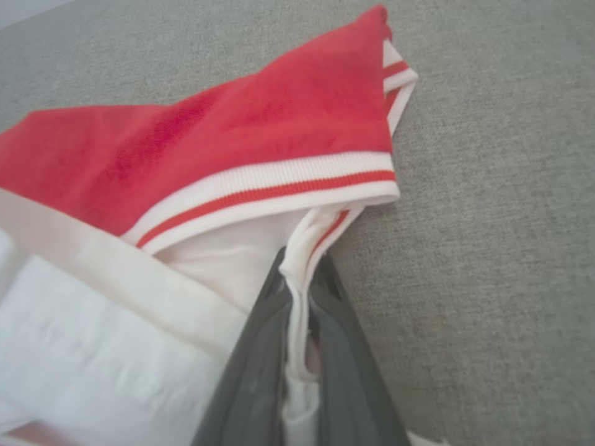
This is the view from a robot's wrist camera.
What's the range from the camera to pixel (264, 20)? Round it. Don't use digits.

Seventeen centimetres.

how far is pixel (264, 20) from pixel (556, 138) in real life
Round it. Don't use digits.

Fifteen centimetres.

From the camera's point of view, is pixel (106, 83) or pixel (556, 138) farther away?

Pixel (106, 83).

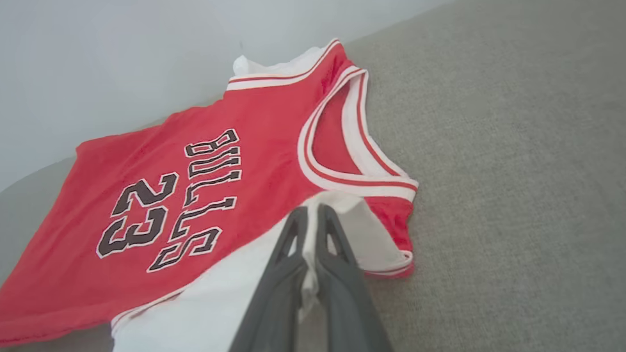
What's the range from the camera to pixel (187, 22)? Round it. Don't use digits.

Fifty-four centimetres.

how far is pixel (549, 201) from pixel (470, 251) in real life
Round it. Don't use digits.

Six centimetres.

From the camera's point of view, is pixel (198, 147) or pixel (581, 258) farther away?

Pixel (198, 147).

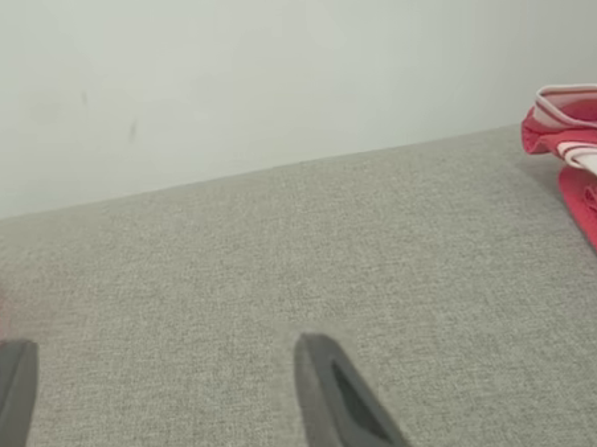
What's the range from the camera to pixel (502, 242)? Round it. Don't use digits.

Twenty-nine centimetres.

how far is pixel (77, 322) from pixel (577, 278) in real life
Round it. Don't use digits.

Twenty centimetres.

From the camera's point of view, is pixel (577, 278) or pixel (332, 441) farther away?

Pixel (577, 278).

